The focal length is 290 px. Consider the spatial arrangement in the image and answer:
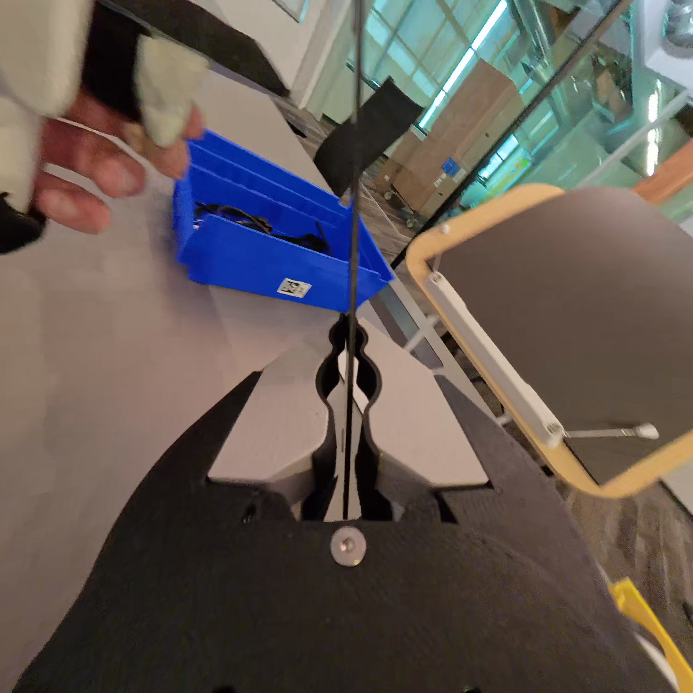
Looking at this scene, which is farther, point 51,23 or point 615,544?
point 615,544

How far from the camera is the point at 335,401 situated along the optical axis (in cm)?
37.7

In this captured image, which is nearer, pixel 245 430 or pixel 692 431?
pixel 245 430

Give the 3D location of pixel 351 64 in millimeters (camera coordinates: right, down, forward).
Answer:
(73, -4210, 4339)

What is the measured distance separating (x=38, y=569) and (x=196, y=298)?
26.0 centimetres

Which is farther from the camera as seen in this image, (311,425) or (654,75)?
(654,75)

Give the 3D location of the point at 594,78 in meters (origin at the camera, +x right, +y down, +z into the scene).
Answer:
(3.198, -3.458, 3.747)

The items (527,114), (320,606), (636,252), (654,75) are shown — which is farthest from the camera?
(654,75)

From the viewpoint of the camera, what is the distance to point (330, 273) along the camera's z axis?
1.352 feet

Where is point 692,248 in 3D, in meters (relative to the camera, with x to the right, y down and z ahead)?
(0.442, -0.126, 0.371)

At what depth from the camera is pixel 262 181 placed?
472 mm

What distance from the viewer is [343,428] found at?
1.172 ft

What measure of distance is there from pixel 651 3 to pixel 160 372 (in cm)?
428.3

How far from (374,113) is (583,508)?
2714 millimetres

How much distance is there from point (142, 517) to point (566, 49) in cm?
530.4

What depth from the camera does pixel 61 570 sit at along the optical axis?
6.83 inches

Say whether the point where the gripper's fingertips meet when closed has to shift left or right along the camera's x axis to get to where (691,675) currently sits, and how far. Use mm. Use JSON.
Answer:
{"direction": "right", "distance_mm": 333}

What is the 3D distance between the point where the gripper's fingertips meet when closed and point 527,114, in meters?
1.92

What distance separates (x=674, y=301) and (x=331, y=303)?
416 millimetres

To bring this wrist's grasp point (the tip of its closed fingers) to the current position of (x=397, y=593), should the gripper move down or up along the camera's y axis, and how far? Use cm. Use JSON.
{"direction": "down", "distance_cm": 5.3}

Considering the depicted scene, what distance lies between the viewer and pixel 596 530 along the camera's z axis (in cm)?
194.7

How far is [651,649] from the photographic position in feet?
0.88

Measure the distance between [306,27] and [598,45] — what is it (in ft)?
11.72

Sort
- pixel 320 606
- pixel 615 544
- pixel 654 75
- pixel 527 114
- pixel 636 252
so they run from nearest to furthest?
pixel 320 606
pixel 636 252
pixel 527 114
pixel 615 544
pixel 654 75

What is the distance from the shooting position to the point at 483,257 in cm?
34.9

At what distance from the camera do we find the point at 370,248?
20.01 inches

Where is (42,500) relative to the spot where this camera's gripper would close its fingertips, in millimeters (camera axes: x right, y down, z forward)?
(-195, 113, 33)
